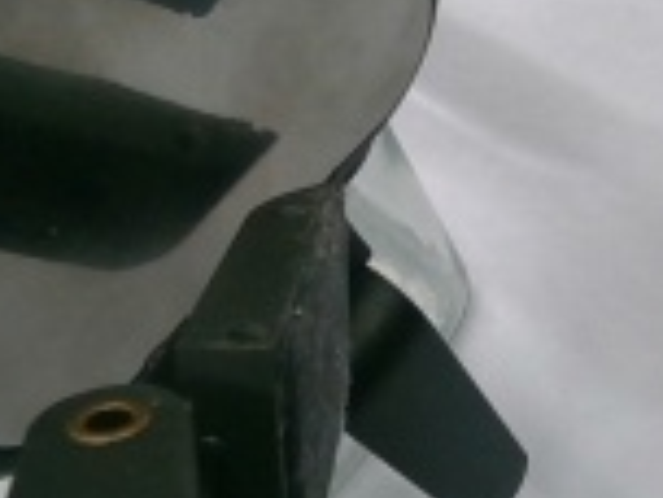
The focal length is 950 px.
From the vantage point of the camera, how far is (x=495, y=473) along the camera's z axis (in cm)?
15.3

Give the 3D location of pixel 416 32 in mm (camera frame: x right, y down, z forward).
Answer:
(10, -24, 106)

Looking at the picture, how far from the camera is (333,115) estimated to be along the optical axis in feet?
0.33

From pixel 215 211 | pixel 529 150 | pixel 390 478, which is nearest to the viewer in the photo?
pixel 215 211

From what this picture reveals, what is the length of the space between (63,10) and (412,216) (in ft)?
0.50

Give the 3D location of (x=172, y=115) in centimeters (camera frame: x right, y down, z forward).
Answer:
(-1.4, -1.2, 8.7)

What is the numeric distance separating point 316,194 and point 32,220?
26mm

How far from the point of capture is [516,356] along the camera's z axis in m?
0.19

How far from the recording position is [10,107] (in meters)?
0.07

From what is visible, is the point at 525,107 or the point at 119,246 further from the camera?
the point at 525,107

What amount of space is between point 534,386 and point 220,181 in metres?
0.12

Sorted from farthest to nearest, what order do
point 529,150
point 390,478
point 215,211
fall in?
point 529,150 > point 390,478 > point 215,211

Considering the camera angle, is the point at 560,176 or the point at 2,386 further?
the point at 560,176

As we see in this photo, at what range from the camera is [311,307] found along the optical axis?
0.266ft

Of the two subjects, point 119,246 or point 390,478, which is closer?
point 119,246

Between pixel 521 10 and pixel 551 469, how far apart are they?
11.9 cm

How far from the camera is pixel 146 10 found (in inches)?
3.07

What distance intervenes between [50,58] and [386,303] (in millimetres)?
61

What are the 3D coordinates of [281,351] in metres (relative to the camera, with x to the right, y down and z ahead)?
(-0.003, 0.007, 0.071)

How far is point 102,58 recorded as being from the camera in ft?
0.26

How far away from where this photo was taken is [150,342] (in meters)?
0.09

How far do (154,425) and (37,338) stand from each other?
0.02m

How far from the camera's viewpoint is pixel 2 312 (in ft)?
0.27
